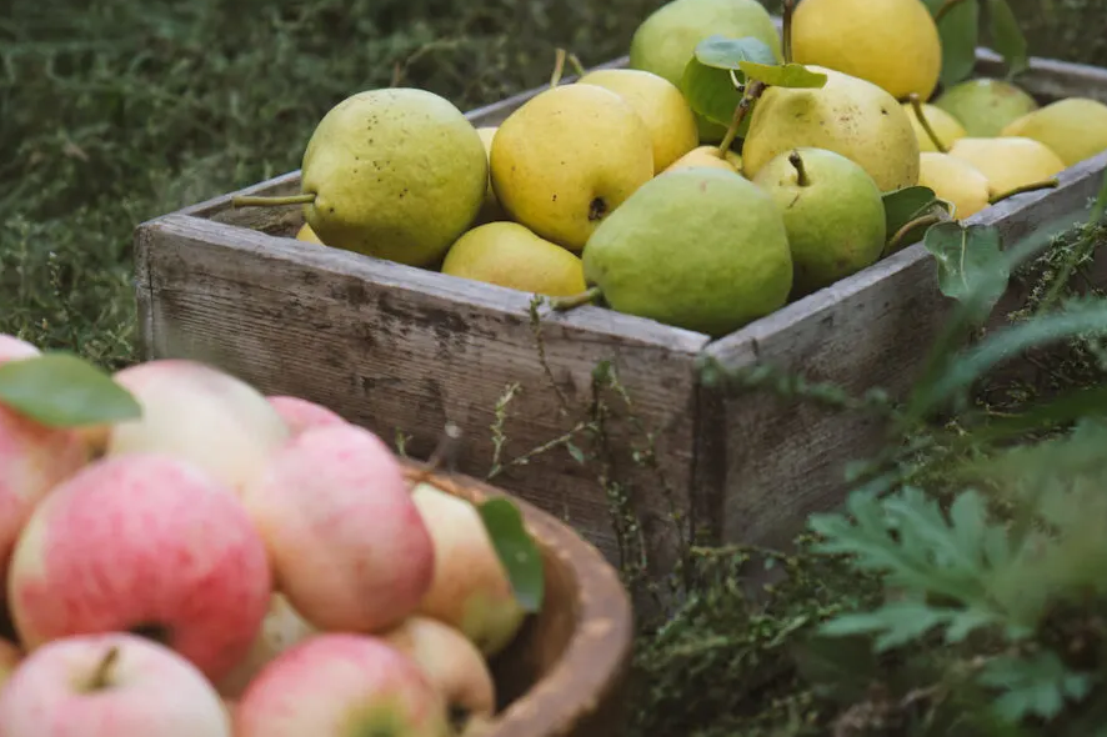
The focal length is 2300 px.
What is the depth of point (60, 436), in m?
0.724
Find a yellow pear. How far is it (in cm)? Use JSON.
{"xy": [836, 128], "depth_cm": 98.9}
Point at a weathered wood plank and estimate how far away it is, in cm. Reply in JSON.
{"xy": [420, 357], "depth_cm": 89.9}
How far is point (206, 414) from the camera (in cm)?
74.1
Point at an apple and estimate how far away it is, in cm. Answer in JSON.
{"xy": [144, 561], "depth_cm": 68.7}
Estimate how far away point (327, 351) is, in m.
0.926
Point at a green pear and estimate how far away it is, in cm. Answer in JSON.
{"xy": [391, 174], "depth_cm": 93.9}
